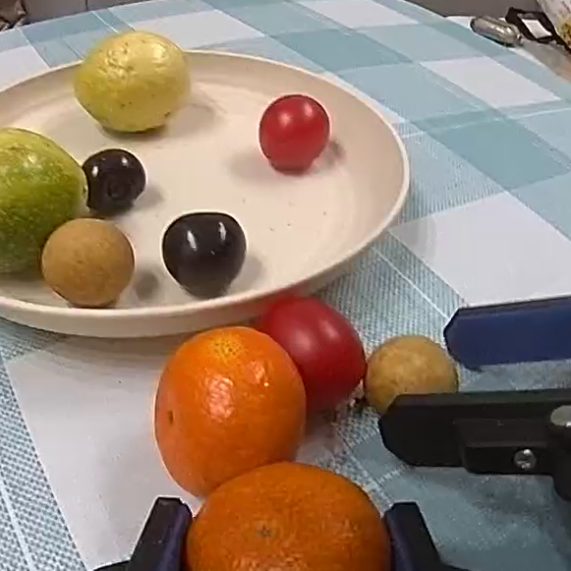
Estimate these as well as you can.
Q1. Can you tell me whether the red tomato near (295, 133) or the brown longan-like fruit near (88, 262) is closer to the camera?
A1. the brown longan-like fruit

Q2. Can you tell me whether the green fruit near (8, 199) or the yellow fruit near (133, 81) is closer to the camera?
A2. the green fruit

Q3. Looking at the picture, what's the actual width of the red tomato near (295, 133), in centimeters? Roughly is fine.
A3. 3 cm

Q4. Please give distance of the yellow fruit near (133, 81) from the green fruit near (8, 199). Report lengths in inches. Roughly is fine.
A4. 4 in

